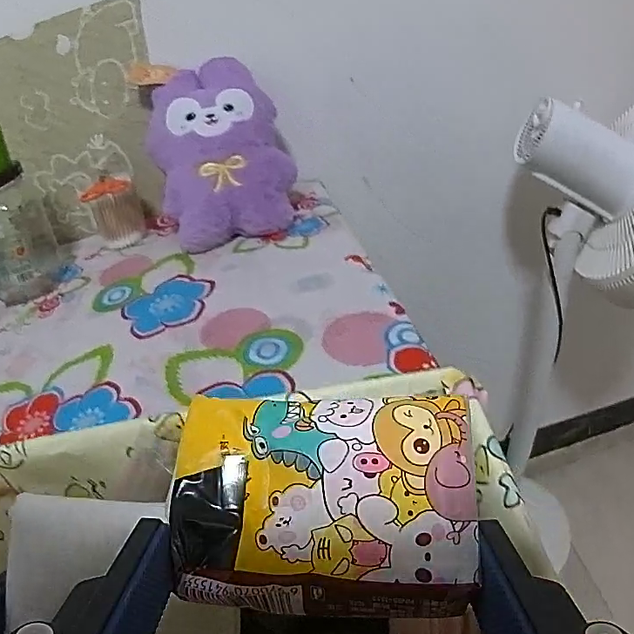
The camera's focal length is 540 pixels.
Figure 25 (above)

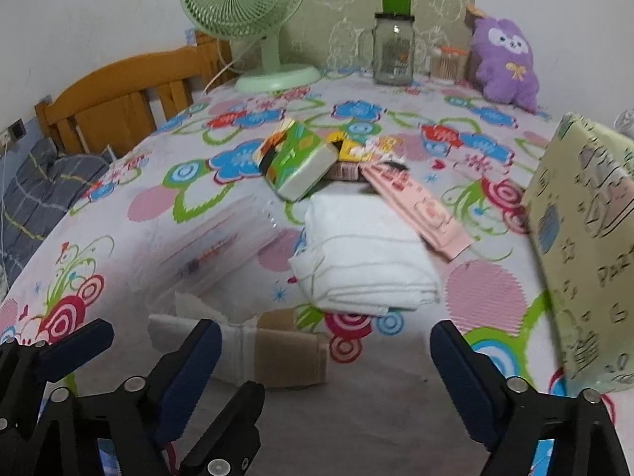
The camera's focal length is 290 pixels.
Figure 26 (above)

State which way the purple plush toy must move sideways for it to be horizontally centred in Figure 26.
left
